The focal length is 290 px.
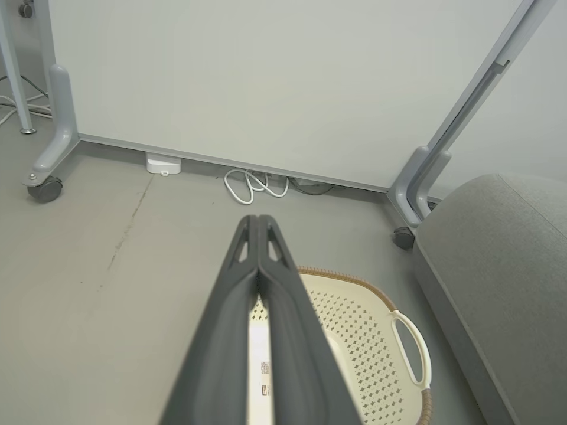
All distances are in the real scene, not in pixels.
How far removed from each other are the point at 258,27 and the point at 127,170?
0.489m

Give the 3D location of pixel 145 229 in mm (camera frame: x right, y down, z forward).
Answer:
(-309, 38, 630)

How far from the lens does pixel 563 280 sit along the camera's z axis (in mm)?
409

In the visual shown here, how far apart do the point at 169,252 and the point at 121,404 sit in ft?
0.920

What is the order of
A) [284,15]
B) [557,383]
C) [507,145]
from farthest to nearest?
1. [507,145]
2. [284,15]
3. [557,383]

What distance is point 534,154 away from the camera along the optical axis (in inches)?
34.93

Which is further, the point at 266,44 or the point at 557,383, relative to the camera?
the point at 266,44

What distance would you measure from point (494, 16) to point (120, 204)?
939 mm

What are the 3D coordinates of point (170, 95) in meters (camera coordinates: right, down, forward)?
(-0.264, -0.276, 0.654)

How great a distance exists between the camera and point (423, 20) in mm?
610

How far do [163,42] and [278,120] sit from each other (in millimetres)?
310

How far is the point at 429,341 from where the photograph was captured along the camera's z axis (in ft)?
2.087

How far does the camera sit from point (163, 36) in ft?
1.869

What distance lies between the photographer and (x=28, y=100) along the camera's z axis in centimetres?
84.6

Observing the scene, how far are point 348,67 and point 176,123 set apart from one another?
0.434m

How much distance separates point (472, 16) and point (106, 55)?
79.3 centimetres

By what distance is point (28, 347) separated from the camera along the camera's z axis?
1.328 ft

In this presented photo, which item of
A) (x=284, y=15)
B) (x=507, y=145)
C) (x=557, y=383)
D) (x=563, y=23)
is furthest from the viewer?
(x=507, y=145)

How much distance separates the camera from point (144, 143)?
0.729 m

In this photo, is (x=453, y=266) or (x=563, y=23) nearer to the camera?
(x=453, y=266)

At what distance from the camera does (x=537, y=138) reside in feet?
2.775

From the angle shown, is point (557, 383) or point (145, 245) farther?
point (145, 245)

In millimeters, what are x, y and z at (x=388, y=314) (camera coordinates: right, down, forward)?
(168, 163, 472)
